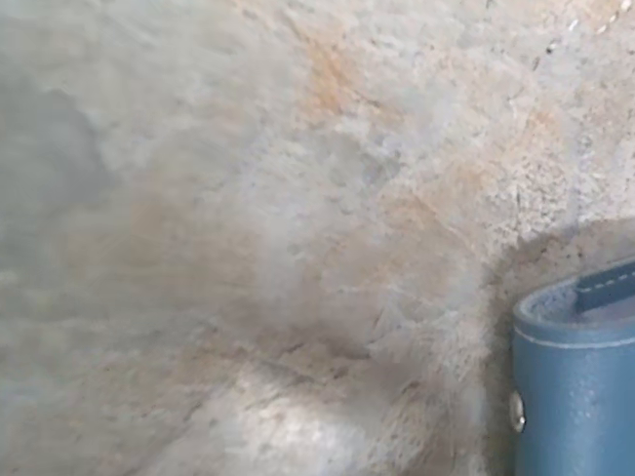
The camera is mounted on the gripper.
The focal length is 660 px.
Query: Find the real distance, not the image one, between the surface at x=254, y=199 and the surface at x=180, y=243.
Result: Roughly 1.0 cm
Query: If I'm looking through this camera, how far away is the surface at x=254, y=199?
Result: Roughly 8.7 cm
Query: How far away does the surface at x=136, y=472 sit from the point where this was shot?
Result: Roughly 8.8 cm
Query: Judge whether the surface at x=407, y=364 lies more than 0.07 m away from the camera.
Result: Yes
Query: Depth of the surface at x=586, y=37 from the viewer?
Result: Roughly 10.4 cm
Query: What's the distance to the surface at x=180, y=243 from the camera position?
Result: Roughly 8.5 cm
